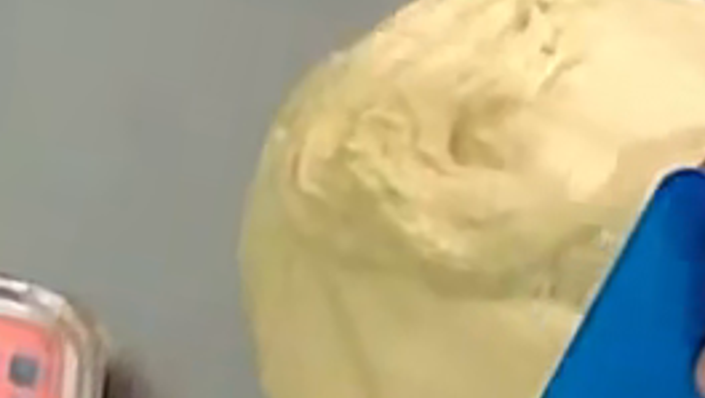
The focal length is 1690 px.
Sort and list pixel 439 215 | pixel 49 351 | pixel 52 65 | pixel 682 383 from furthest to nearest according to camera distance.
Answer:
1. pixel 52 65
2. pixel 49 351
3. pixel 439 215
4. pixel 682 383

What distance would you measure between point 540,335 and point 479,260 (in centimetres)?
3.2

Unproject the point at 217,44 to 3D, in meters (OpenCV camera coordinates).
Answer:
(-0.060, -0.070, 0.777)

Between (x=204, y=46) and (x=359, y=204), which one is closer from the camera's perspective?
(x=359, y=204)

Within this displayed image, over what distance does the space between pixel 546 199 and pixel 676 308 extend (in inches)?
3.80

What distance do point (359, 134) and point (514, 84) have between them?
5.5 cm

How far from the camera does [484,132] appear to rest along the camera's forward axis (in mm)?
565

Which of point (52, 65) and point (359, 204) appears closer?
point (359, 204)

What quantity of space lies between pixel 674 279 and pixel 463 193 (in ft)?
0.36

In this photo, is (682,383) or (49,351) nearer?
(682,383)

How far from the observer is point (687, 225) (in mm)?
459

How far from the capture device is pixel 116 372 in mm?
651

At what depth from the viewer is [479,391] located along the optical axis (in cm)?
55.2

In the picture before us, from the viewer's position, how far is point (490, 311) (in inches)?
21.81

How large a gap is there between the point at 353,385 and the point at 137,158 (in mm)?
246

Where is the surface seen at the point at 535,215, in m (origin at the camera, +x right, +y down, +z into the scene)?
(0.060, 0.005, 0.550)

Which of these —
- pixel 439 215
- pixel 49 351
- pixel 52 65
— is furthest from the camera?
pixel 52 65

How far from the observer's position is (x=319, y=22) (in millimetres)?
769

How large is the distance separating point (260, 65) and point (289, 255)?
8.12 inches

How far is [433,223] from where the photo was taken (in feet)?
1.82

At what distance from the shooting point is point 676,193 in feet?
1.50

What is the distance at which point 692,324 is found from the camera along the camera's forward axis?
46.5 centimetres

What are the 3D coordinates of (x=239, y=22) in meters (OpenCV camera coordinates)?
(-0.051, -0.079, 0.776)
